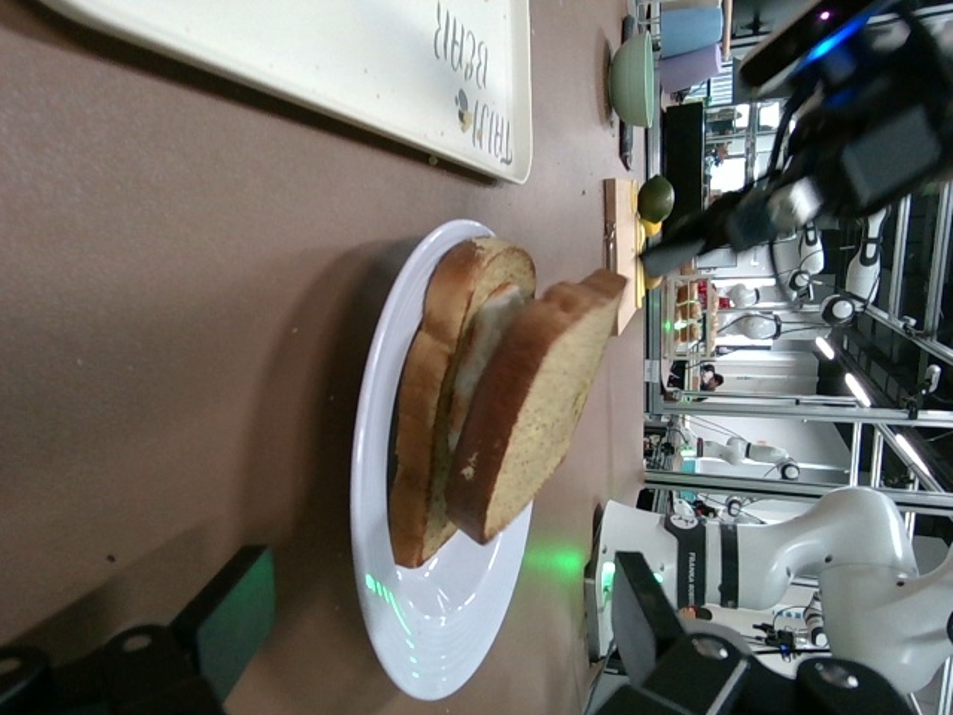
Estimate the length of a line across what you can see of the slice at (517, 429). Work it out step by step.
Real span ≈ 10.6 cm
Endpoints: (477, 539), (572, 284)
Apparent span = √((572 - 477)² + (539 - 284)²) = 272 px
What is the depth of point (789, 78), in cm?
34.7
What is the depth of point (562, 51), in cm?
58.5
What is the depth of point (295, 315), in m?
0.20
